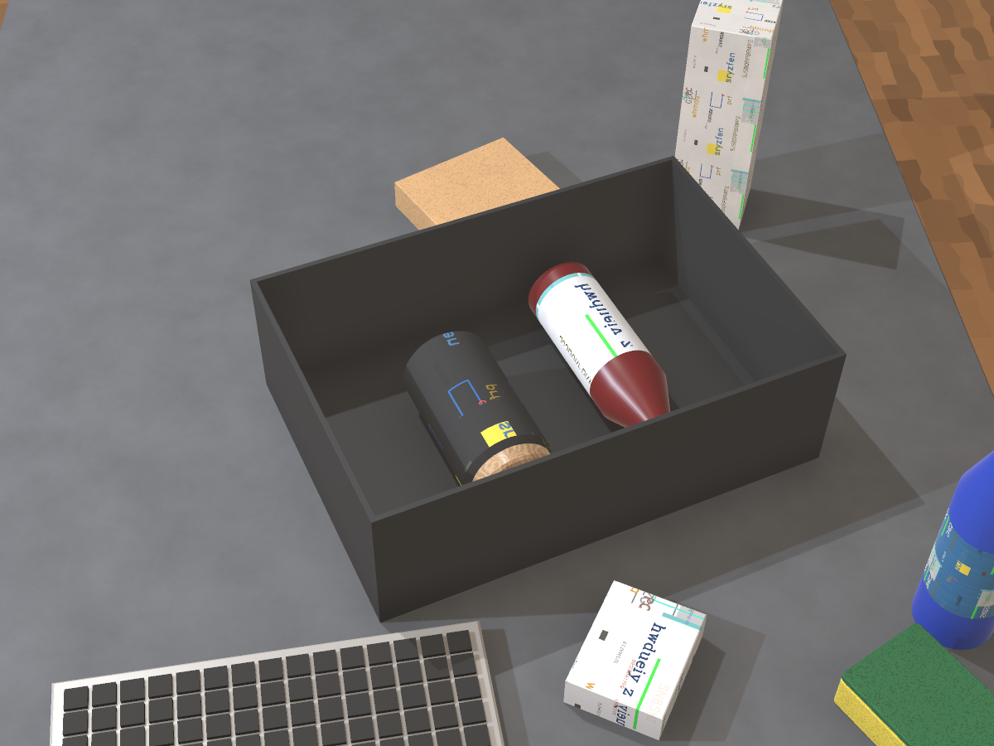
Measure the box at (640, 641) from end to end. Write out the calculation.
Physical span ~ 9.5 cm
Edge pixels: (608, 719), (659, 598)
Span in the image = sqrt((659 - 608)**2 + (719 - 598)**2) = 131 px
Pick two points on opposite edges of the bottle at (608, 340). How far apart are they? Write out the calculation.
Physical span ~ 5.9 cm
Edge pixels: (571, 366), (630, 325)
Span in the image = sqrt((630 - 571)**2 + (366 - 325)**2) = 72 px
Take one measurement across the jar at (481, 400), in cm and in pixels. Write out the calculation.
Physical span ~ 7.1 cm
Edge pixels: (430, 430), (510, 385)
Span in the image = sqrt((510 - 430)**2 + (430 - 385)**2) = 92 px
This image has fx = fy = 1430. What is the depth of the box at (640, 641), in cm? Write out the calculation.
Distance from the camera = focal length * physical span / span in the image = 1430 * 9.5 / 131 = 103.7 cm
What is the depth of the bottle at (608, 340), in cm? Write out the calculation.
Distance from the camera = focal length * physical span / span in the image = 1430 * 5.9 / 72 = 117.2 cm
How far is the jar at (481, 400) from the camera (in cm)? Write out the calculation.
Distance from the camera = focal length * physical span / span in the image = 1430 * 7.1 / 92 = 110.4 cm
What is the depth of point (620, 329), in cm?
116.4
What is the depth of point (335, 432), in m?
1.163
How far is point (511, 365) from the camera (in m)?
1.216
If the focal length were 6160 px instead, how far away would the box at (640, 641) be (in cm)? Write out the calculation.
Distance from the camera = focal length * physical span / span in the image = 6160 * 9.5 / 131 = 446.7 cm
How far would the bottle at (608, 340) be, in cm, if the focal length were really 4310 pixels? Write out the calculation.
Distance from the camera = focal length * physical span / span in the image = 4310 * 5.9 / 72 = 353.2 cm
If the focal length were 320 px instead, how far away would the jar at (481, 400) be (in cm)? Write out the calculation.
Distance from the camera = focal length * physical span / span in the image = 320 * 7.1 / 92 = 24.7 cm
